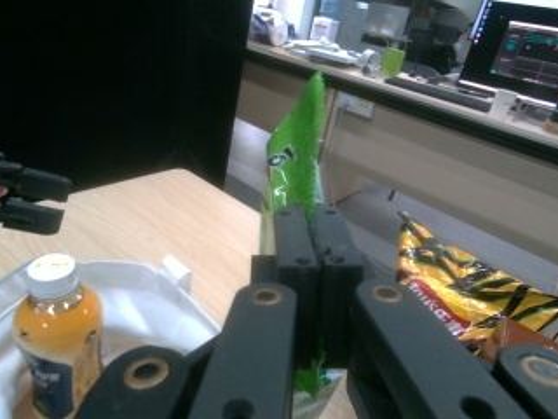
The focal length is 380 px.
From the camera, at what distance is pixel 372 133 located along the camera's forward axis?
165.5 cm

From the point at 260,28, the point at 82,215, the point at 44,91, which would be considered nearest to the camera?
the point at 82,215

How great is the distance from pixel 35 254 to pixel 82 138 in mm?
1006

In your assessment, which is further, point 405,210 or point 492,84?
point 405,210

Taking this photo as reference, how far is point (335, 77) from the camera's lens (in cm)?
153.8

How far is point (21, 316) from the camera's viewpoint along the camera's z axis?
25.8 centimetres

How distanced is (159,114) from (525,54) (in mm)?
1515

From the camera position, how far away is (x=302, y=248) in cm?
8.5

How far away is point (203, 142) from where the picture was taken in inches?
63.96

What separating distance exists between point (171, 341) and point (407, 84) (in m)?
1.501

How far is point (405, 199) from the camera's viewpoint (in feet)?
7.613

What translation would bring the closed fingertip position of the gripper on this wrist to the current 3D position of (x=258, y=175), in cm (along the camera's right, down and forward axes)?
(-12.5, -20.7, 212.1)

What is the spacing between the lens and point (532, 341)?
0.240m

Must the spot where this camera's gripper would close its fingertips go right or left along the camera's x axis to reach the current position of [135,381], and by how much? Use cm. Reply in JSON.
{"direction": "left", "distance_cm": 2.7}

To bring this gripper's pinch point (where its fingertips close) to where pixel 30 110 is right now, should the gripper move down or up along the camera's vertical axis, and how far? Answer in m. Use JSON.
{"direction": "up", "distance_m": 0.324}

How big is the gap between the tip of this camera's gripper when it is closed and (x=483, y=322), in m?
0.257

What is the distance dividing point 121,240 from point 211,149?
109.4cm

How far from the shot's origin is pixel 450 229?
209.0 centimetres

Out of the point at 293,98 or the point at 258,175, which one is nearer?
the point at 293,98

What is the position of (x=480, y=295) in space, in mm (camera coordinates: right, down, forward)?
(168, 72, 318)

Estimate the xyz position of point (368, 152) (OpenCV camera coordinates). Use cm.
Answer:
(39.6, -25.1, 168.7)

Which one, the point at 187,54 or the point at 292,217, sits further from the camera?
the point at 187,54

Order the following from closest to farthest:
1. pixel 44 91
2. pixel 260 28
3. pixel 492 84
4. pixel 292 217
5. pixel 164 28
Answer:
pixel 292 217 → pixel 44 91 → pixel 164 28 → pixel 492 84 → pixel 260 28

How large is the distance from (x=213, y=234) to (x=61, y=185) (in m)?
0.289

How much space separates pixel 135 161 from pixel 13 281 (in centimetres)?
136.2

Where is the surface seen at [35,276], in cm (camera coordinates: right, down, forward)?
(-16.2, 4.5, 24.7)

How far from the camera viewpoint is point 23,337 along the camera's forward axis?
0.256 m
